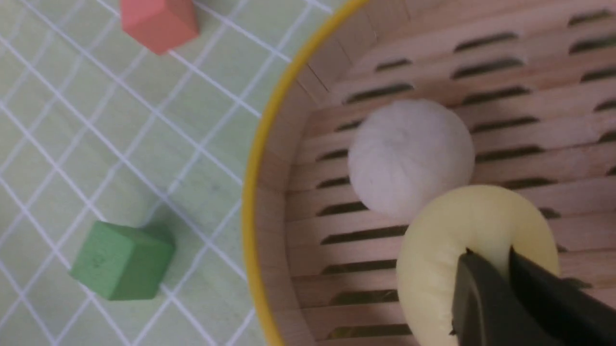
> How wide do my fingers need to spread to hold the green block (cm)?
4.8 centimetres
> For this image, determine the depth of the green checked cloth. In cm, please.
31.7 centimetres
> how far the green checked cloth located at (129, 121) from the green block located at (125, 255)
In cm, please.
11.6 centimetres
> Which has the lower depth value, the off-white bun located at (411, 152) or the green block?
the off-white bun
